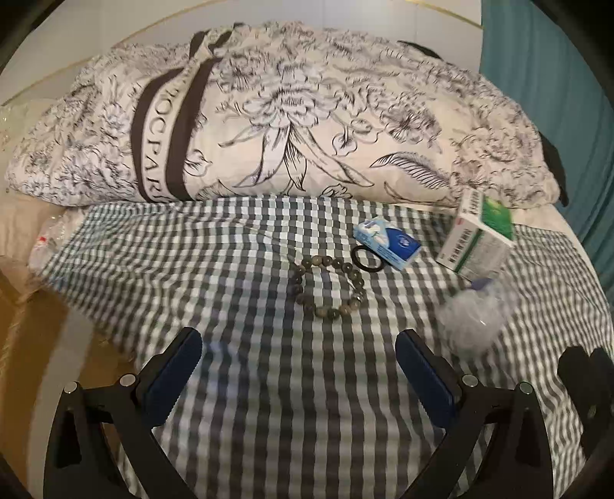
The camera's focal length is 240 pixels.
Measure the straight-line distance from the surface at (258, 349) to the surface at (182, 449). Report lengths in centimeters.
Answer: 11.8 centimeters
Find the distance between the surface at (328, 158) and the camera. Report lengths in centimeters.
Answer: 28.4 centimeters
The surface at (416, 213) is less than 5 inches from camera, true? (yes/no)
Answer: no
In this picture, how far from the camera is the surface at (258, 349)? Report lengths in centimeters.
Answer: 19.7 centimeters
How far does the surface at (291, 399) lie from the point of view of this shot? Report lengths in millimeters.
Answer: 167 millimeters
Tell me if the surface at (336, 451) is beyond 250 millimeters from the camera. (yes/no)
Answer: no
